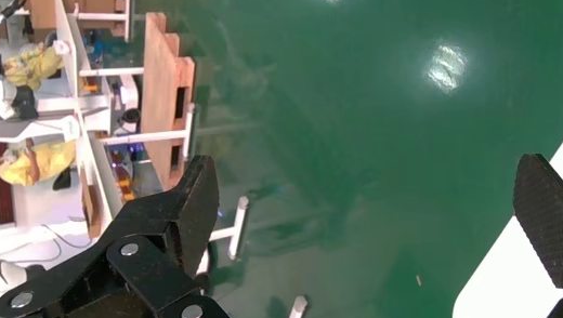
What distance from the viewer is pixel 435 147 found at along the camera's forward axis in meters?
0.39

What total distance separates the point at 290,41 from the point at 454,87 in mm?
275

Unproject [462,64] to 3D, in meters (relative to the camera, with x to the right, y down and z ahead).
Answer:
(0.143, -0.075, 0.353)

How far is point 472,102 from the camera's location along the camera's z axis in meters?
0.35

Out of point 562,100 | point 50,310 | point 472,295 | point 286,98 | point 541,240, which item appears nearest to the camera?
point 50,310

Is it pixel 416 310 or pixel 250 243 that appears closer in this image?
pixel 416 310

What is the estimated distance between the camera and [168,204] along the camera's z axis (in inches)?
5.14

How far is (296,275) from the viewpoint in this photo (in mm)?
671

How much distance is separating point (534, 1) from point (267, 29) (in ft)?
1.32

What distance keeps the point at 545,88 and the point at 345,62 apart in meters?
0.23

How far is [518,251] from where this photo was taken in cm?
33.2

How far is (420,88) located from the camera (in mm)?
397

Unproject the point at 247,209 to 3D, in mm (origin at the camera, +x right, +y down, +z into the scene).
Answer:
(-53, 82, 794)

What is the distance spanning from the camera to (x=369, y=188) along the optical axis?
48.9cm

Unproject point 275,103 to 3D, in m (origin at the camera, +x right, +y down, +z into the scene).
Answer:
(-0.006, -0.078, 0.654)

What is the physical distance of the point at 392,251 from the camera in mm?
472

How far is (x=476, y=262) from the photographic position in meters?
0.38

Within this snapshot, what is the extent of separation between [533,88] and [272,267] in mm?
521

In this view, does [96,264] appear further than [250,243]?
No

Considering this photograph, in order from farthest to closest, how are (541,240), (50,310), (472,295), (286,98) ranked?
(286,98)
(472,295)
(541,240)
(50,310)

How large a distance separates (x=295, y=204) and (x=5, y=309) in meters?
0.56
